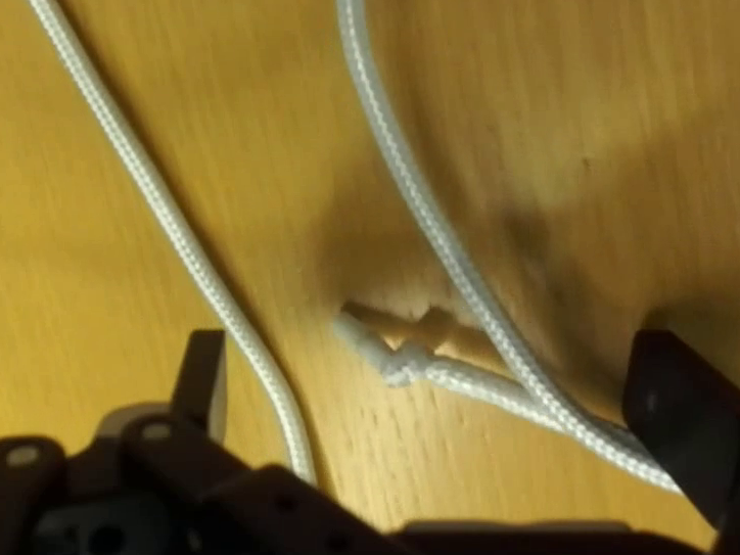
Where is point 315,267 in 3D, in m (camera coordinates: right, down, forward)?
(-0.014, -0.003, 0.188)

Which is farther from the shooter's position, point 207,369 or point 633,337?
point 633,337

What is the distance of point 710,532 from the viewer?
17.1 centimetres

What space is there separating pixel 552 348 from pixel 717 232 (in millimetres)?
41

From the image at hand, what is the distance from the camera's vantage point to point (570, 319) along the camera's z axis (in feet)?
0.56

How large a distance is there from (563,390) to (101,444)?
99 millimetres

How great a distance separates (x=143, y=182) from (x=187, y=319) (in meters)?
0.04

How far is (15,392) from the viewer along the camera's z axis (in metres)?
0.24

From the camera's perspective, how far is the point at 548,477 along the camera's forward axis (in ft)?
0.59

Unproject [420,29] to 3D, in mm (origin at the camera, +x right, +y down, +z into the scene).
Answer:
(11, -54, 163)

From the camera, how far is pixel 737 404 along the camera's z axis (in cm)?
13.6

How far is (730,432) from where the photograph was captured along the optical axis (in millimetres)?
134

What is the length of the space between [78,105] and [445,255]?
0.363 feet

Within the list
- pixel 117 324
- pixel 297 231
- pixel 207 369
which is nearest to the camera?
pixel 207 369

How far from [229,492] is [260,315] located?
10.7 cm

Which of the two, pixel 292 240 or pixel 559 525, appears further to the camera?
pixel 292 240

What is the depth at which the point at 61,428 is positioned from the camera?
0.23m

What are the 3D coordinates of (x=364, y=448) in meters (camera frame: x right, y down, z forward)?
(-0.002, 0.044, 0.196)

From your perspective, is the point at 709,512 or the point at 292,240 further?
the point at 292,240

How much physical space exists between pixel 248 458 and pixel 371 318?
5.9 cm

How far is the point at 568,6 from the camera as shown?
0.15 meters

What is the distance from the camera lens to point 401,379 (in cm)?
18.2

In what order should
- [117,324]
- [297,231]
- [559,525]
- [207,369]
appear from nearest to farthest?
[559,525] < [207,369] < [297,231] < [117,324]
